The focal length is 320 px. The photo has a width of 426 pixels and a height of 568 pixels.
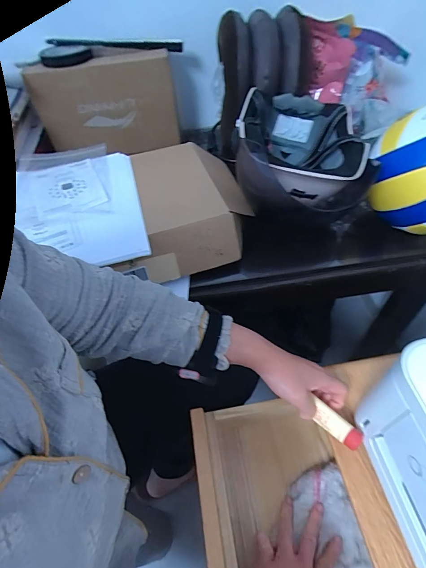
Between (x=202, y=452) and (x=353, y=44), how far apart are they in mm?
861

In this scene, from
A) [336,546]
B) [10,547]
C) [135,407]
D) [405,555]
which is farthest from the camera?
[135,407]

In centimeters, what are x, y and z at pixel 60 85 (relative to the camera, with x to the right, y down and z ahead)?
(-32.5, -42.3, 69.5)

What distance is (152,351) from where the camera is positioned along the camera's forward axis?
376mm

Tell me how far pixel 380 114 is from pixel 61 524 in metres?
0.89

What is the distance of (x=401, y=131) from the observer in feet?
1.68

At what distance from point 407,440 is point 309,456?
0.23 meters

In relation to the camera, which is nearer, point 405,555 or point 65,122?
point 405,555

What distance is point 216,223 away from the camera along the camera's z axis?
1.721ft

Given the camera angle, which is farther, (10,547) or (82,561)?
(82,561)

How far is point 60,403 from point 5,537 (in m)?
0.09

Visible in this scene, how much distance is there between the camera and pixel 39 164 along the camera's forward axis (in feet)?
2.16

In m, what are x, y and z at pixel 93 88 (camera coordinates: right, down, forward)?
(-0.265, -0.432, 0.719)

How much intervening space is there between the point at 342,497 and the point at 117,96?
875 mm

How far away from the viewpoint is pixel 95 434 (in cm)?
30.3

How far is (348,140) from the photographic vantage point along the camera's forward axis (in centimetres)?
60.0

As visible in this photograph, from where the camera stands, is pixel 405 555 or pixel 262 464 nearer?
pixel 405 555

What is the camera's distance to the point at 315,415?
424mm

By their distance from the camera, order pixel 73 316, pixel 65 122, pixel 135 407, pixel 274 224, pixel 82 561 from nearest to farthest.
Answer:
1. pixel 82 561
2. pixel 73 316
3. pixel 274 224
4. pixel 135 407
5. pixel 65 122

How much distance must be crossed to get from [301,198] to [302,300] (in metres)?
0.19

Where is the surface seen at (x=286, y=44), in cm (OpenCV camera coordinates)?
(14.3, -46.8, 63.4)

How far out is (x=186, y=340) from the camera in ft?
1.26

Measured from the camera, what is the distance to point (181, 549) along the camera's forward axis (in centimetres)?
73.8
